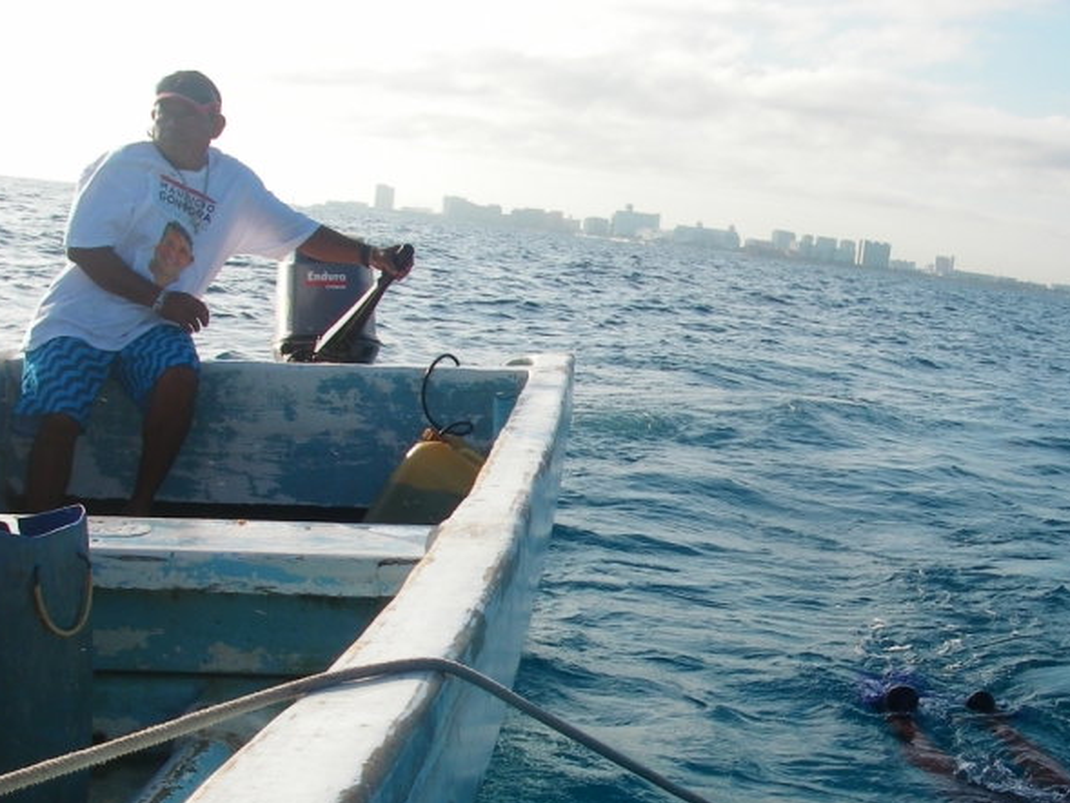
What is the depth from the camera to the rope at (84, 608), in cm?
231.0
